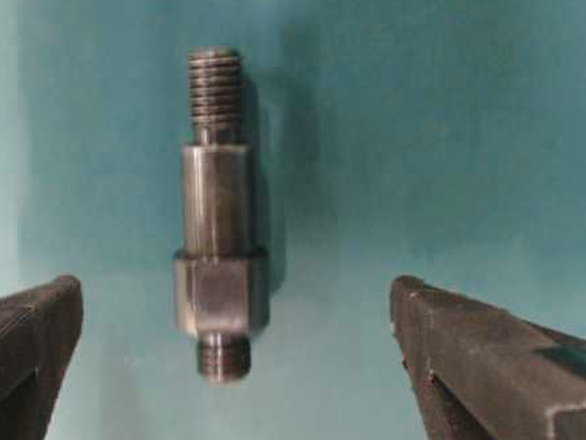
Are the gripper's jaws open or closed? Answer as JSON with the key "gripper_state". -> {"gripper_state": "open"}
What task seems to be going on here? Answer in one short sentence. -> A gripper seems to be getting ready to pick up a metal part from a blue-green surface.
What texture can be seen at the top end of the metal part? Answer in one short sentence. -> The top end has ridged screw threads.
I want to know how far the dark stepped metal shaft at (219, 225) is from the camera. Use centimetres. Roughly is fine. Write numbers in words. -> Sixteen centimetres.
